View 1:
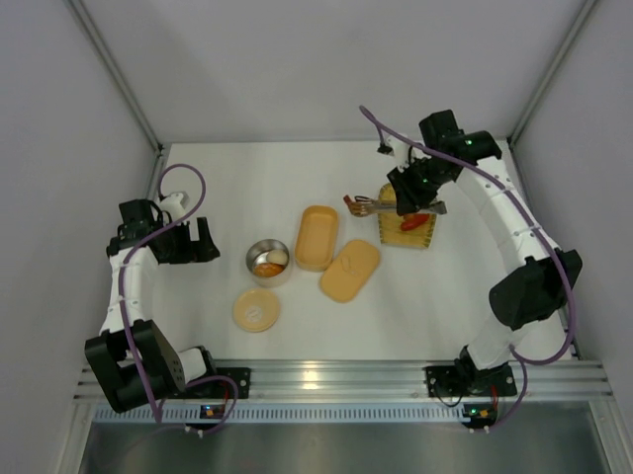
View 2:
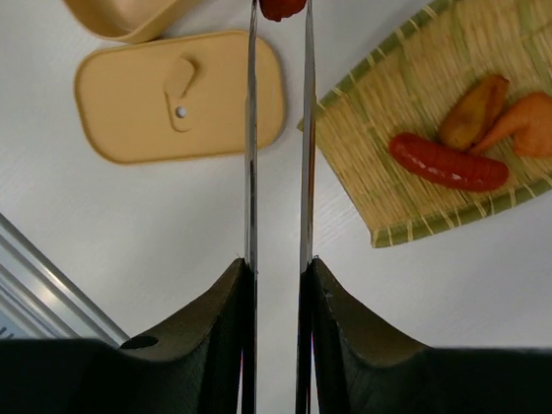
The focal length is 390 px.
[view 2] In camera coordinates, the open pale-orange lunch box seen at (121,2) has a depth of thirty-three centimetres.
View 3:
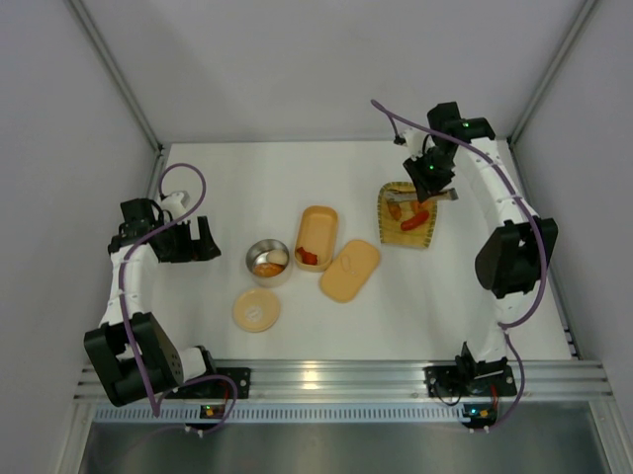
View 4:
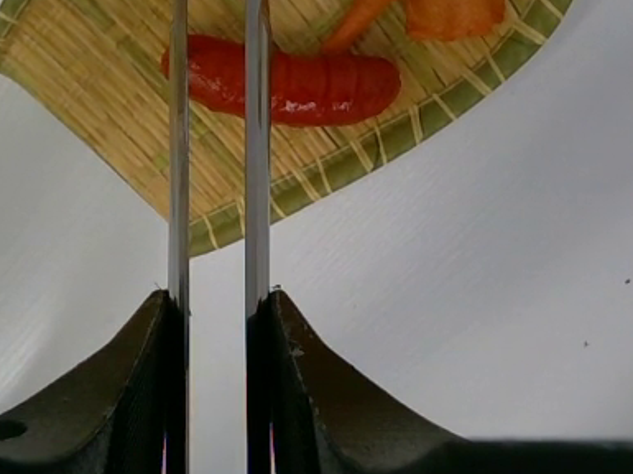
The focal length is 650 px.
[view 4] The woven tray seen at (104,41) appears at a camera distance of twenty-five centimetres.
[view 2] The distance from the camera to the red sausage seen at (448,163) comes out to twenty-nine centimetres.
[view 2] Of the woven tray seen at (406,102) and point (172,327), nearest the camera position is point (172,327).
